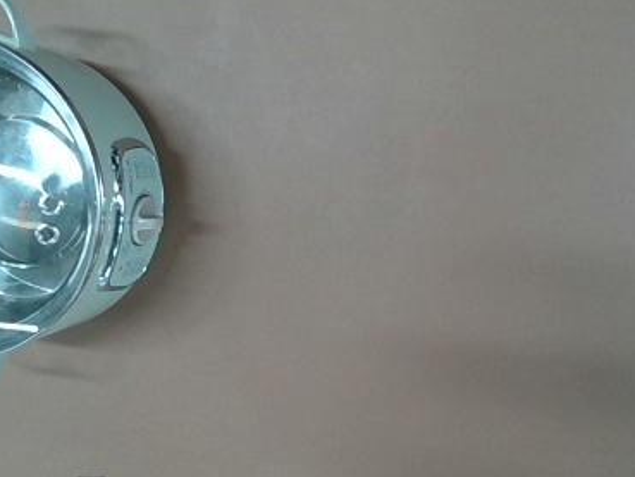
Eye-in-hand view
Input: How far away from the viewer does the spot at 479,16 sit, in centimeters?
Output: 56.9
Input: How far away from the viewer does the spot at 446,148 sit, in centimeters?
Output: 58.4
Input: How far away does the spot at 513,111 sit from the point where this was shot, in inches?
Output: 22.6
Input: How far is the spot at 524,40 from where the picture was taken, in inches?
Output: 22.3
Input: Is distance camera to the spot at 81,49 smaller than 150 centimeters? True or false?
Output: True.
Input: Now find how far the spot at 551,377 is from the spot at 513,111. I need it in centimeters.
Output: 24.1
